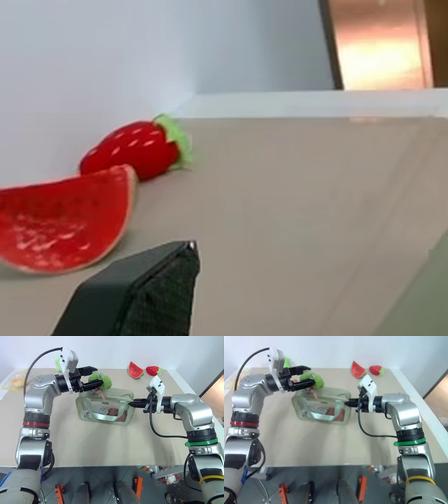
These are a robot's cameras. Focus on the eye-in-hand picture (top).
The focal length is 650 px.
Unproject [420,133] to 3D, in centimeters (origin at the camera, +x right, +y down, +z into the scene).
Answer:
(19.7, -3.5, 63.2)

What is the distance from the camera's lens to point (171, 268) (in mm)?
90

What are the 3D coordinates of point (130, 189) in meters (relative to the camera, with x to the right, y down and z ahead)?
(-0.073, 0.018, 0.533)

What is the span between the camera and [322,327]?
40.2 cm

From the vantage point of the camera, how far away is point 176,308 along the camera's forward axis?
0.300 feet

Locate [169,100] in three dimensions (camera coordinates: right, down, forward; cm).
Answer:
(-6.6, -8.4, 85.4)

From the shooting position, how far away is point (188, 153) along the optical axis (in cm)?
68.6

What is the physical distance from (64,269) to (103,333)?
0.493 metres

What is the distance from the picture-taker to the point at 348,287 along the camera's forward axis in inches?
16.98

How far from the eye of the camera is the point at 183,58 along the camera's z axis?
872mm

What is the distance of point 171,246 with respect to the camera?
10.1cm

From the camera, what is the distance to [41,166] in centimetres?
69.6

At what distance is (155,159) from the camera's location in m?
0.667

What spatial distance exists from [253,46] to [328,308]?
0.649 m
